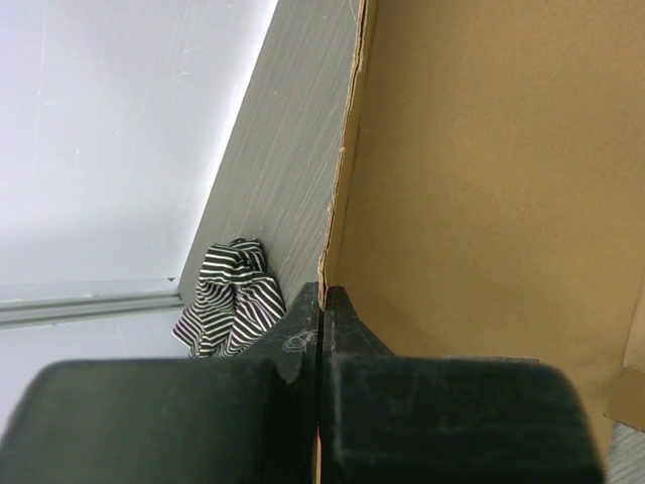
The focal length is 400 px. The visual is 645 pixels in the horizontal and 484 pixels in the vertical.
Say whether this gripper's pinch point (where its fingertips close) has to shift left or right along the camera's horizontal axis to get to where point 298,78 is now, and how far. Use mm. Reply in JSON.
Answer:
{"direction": "left", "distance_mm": 27}

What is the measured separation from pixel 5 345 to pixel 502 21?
735mm

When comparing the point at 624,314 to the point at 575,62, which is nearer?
the point at 575,62

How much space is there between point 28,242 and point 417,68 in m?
0.62

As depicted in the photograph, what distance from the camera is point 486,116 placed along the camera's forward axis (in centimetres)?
17.8

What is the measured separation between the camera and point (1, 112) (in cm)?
45.1

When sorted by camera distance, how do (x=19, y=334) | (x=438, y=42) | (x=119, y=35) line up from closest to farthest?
(x=438, y=42)
(x=119, y=35)
(x=19, y=334)

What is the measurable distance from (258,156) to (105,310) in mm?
411

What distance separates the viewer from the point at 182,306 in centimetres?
77.6

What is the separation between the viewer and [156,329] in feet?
2.38

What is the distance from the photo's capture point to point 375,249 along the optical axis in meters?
0.17

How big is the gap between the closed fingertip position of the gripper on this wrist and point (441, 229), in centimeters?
6.8

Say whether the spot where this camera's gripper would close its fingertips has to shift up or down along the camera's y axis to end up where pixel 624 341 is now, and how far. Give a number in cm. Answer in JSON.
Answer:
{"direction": "down", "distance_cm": 3.5}

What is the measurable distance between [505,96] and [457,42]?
0.106 ft

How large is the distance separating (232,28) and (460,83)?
1.438ft

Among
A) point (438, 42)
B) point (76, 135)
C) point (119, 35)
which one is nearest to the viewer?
point (438, 42)

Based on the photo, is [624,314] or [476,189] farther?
[624,314]

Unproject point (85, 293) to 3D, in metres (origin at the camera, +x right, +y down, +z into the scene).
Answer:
(-0.410, 0.086, 0.673)

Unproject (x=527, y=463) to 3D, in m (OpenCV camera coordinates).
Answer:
(0.016, 0.017, 0.030)

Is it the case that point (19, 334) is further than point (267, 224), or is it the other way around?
point (19, 334)

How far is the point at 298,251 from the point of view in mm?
465

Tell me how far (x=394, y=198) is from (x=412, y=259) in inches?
1.14

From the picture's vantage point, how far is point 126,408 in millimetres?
32

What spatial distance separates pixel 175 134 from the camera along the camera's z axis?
57.2 centimetres

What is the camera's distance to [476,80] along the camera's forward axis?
176mm

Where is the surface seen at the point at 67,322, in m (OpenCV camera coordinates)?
(-0.430, 0.131, 0.654)

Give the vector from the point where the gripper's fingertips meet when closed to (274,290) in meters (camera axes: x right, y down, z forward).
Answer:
(-0.057, 0.040, 0.332)
